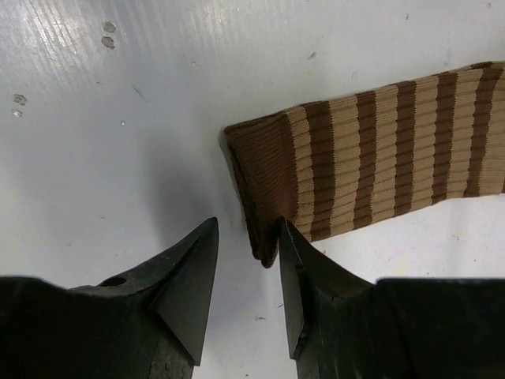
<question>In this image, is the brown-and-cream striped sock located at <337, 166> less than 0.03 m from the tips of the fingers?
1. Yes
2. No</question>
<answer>2. No</answer>
